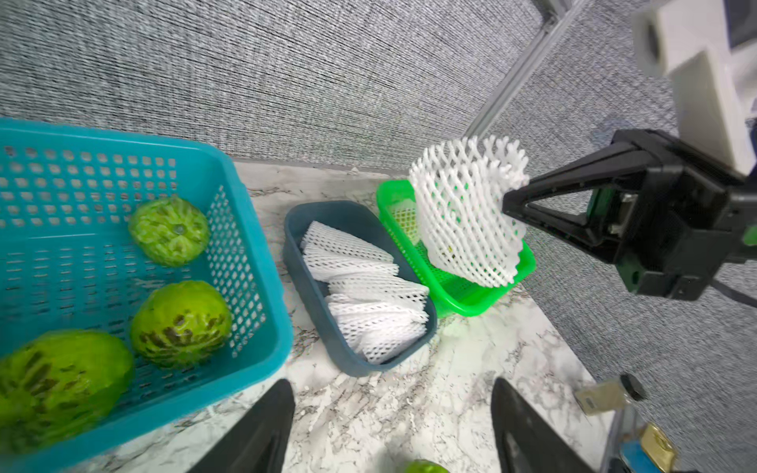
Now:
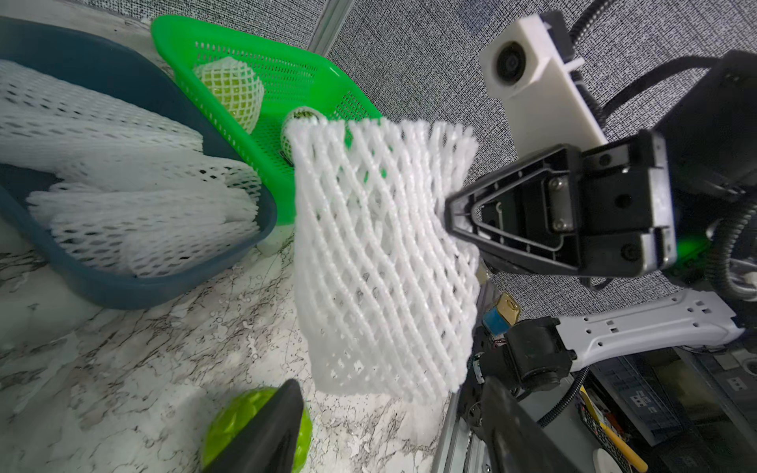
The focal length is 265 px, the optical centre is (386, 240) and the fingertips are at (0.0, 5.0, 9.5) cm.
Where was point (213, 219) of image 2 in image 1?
[404, 323]
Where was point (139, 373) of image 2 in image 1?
[355, 423]
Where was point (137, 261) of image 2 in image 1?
[367, 349]
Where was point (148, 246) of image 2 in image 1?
[373, 340]
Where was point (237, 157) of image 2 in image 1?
[415, 276]
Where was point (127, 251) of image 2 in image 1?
[363, 342]
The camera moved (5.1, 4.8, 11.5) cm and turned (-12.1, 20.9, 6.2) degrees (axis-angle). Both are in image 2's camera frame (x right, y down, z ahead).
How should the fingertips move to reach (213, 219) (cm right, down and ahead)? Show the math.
Match in image 1: (404, 323)
Lens distortion: small
With the camera's turn undone = (404, 323) rotated by (12.1, -20.9, -6.2) degrees = (312, 269)
Disparity in x = 312 - 213 = 99 px
Pixels from centre = 312 - 386 = -74 px
Depth = (focal length * move right - pixels from centre * move ahead) / disparity = (265 * 5.1 - (-74) * 11.5) / 99 = (1351.5 - (-851)) / 99 = 2202.5 / 99 = 22.2 cm
Right of the camera = (x - centre x) * depth / focal length = (213 - 386) * 22.2 / 265 = -14.5 cm
Down from the camera = (y - centre y) * depth / focal length = (219 - 240) * 22.2 / 265 = -1.8 cm
Offset = (right, down, depth) - fingertips = (-14.5, -1.8, 22.2) - (0.0, 5.0, 9.5) = (-14.5, -6.8, 12.7) cm
Between the fingers? no
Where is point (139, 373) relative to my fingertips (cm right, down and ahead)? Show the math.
Match in image 1: (355, 423)
Lens distortion: small
With the camera's turn undone = (355, 423) rotated by (12.1, -20.9, -6.2) degrees = (276, 370)
Disparity in x = 276 - 139 = 137 px
Pixels from centre = 276 - 386 = -110 px
Depth = (focal length * move right - pixels from centre * move ahead) / disparity = (265 * 5.1 - (-110) * 11.5) / 137 = (1351.5 - (-1265)) / 137 = 2616.5 / 137 = 19.1 cm
Right of the camera: about -18.0 cm
Down from the camera: about 9.0 cm
Offset = (right, down, depth) - fingertips = (-18.0, 9.0, 19.1) - (0.0, 5.0, 9.5) = (-18.0, 4.0, 9.6) cm
Between the fingers? no
